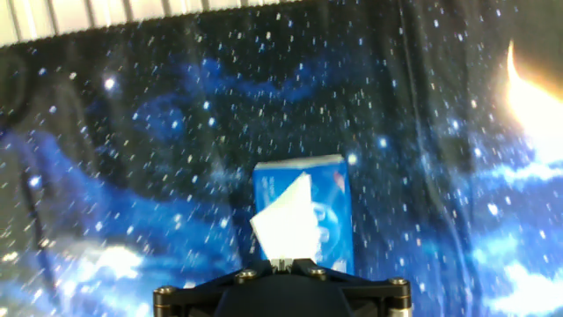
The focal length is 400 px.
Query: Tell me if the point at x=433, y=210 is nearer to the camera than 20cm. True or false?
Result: False.
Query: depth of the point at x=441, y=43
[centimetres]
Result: 37.9
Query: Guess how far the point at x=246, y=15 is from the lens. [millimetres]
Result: 384
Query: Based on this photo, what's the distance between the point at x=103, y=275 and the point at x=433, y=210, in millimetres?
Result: 341
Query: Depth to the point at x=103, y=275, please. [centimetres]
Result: 41.0
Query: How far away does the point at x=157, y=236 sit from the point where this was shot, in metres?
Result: 0.406
